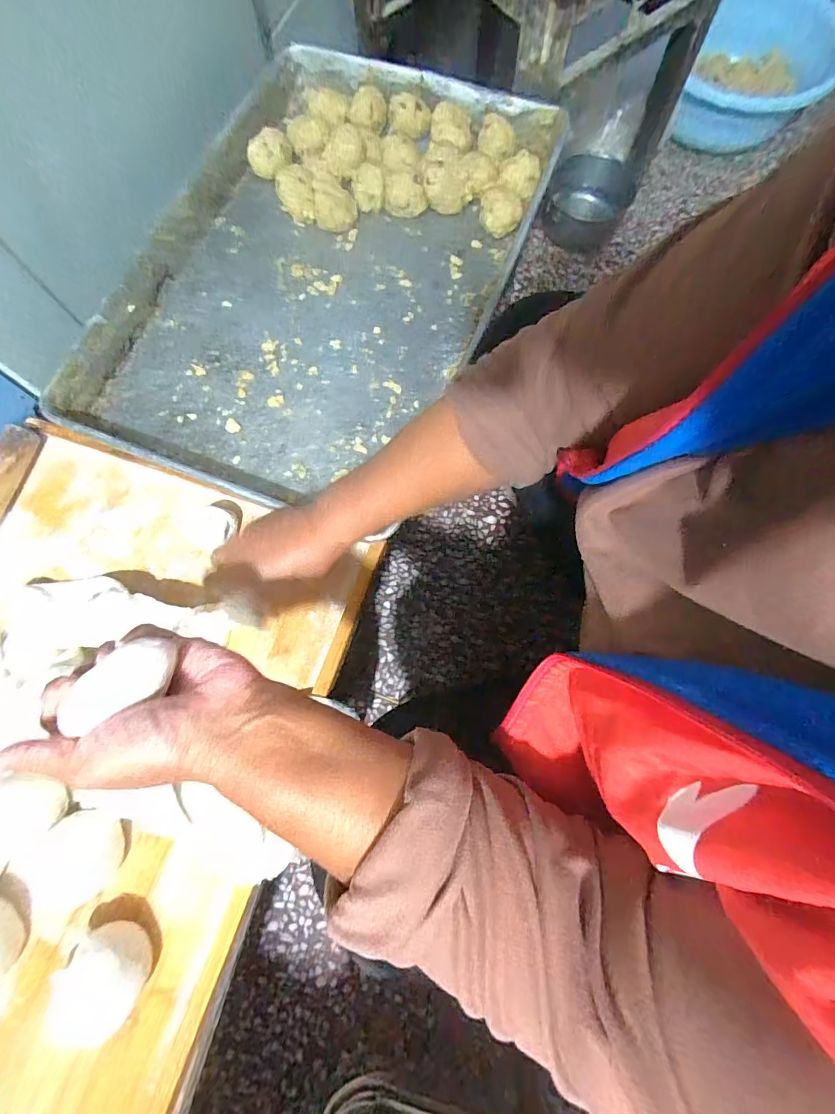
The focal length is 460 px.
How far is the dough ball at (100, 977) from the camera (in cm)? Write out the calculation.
Opposite edges: (141, 927), (56, 1044)
Real span ≈ 11.9 cm
Span in pixels = √((141 - 56)² + (1044 - 927)²) = 145 px
Depth = focal length · real span / span in pixels = 460 · 11.9 / 145 = 37.8 cm
